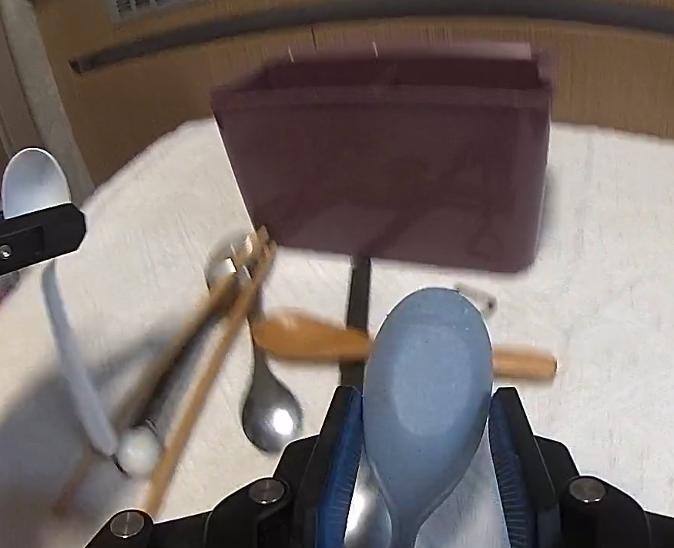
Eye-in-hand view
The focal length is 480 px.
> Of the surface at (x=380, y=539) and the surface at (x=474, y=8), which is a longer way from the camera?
The surface at (x=474, y=8)
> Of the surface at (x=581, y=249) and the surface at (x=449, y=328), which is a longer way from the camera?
The surface at (x=581, y=249)
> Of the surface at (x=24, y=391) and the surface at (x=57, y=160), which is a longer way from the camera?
The surface at (x=57, y=160)
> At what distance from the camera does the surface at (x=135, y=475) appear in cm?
Approx. 19.4 cm
